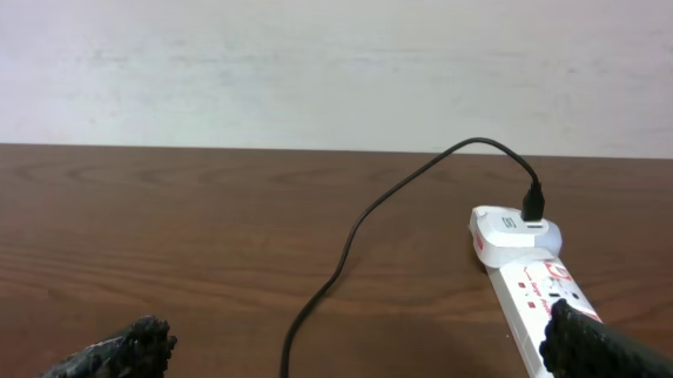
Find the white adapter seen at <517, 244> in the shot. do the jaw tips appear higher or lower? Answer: lower
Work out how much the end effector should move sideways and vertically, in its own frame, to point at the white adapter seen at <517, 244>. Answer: 14.6 centimeters to the right, 9.3 centimeters down
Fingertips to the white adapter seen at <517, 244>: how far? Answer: 27.3 centimeters
